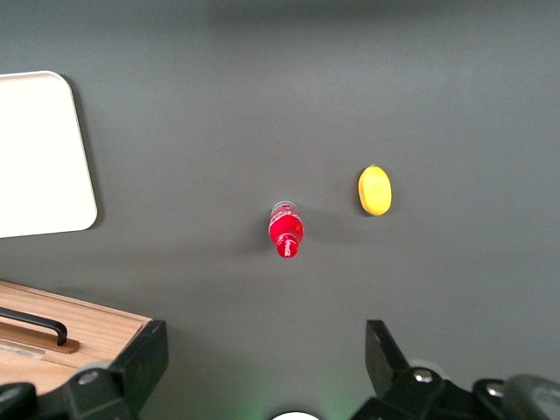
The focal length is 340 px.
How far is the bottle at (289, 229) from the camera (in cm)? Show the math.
True size ~ 4.8 cm
Endpoints: (269, 229), (303, 229)
Size in pixels = 303 - 269 = 34 px
Depth = focal length * true size / size in pixels = 340 * 4.8 / 34 = 48.0 cm
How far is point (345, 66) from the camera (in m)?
0.557
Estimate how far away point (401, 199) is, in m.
0.606
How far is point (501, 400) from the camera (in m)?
0.084
